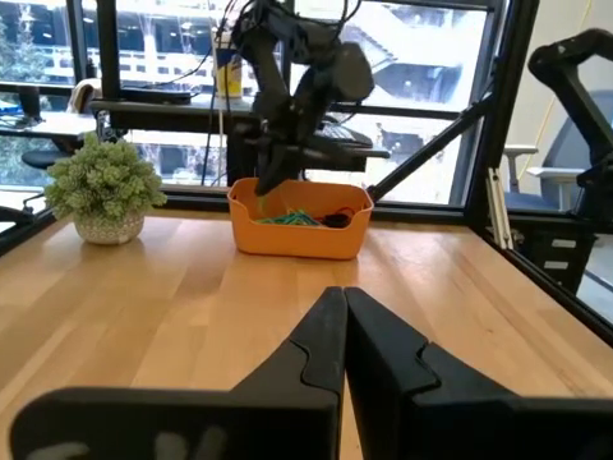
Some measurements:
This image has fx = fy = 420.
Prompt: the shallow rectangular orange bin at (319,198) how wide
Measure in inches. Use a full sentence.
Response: The estimated width of the shallow rectangular orange bin at (319,198) is 7.3 inches.

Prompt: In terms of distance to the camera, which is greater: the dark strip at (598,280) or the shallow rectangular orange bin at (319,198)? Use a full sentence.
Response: Of the dark strip at (598,280) and the shallow rectangular orange bin at (319,198), the one with the larger depth is the dark strip.

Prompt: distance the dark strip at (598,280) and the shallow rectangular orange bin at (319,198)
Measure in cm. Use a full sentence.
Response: The direct distance between the dark strip at (598,280) and the shallow rectangular orange bin at (319,198) works out to 281.0 centimeters.

